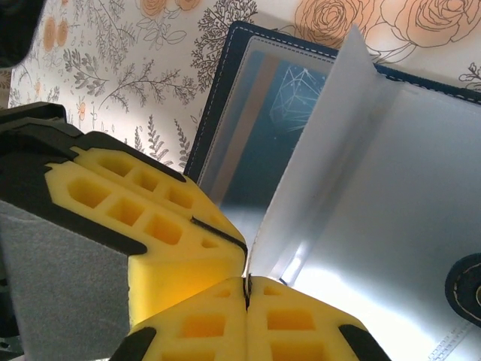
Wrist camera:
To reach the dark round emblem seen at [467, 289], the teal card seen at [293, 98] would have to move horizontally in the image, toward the right.
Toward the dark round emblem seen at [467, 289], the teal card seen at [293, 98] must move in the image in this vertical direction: down.
